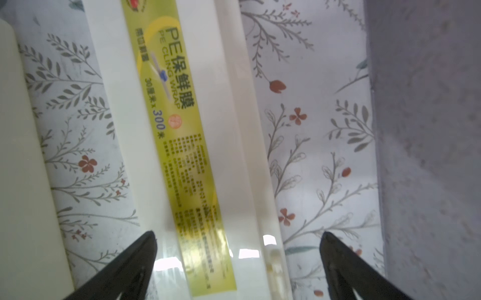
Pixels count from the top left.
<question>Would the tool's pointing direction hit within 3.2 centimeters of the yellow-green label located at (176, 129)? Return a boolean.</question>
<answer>false</answer>
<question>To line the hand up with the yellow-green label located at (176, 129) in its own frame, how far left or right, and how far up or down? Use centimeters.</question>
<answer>4.0 to the left, 5.0 up</answer>
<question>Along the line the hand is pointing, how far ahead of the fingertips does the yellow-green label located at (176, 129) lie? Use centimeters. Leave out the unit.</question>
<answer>3.7</answer>
